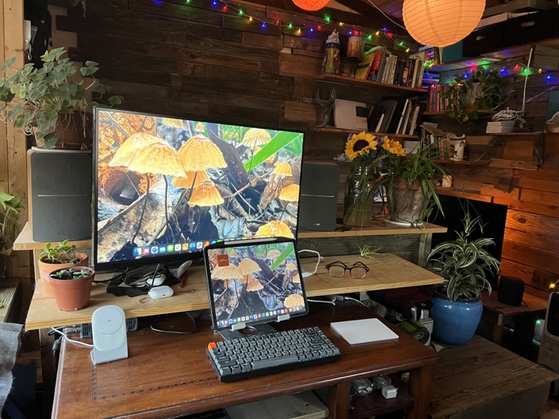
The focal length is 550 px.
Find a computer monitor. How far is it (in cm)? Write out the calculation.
Location: (186, 186)
Edges: (94, 196), (300, 173)
Apparent span = √((300 − 94)² + (196 − 173)²) = 207 px
Physical span ≈ 58.5 cm
Depth = focal length × physical span ÷ apparent span = 550 × 58.5 ÷ 207 = 155.4 cm
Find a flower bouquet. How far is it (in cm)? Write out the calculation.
Location: (365, 174)
Edges: (351, 225), (376, 135)
Apparent span = √((376 − 351)² + (225 − 135)²) = 93 px
Physical span ≈ 33.3 cm
Depth = focal length × physical span ÷ apparent span = 550 × 33.3 ÷ 93 = 196.9 cm
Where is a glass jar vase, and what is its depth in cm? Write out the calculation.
Location: (359, 195)
Edges: (356, 226), (363, 164)
Apparent span = √((363 − 356)² + (226 − 164)²) = 62 px
Physical span ≈ 22.7 cm
Depth = focal length × physical span ÷ apparent span = 550 × 22.7 ÷ 62 = 201.4 cm
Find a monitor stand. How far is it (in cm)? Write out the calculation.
Location: (250, 329)
Edges: (221, 335), (288, 318)
Apparent span = √((288 − 221)² + (335 − 318)²) = 69 px
Physical span ≈ 19.8 cm
Depth = focal length × physical span ÷ apparent span = 550 × 19.8 ÷ 69 = 157.8 cm
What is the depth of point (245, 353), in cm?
139.5
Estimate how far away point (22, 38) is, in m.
1.947
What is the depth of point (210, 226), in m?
1.604
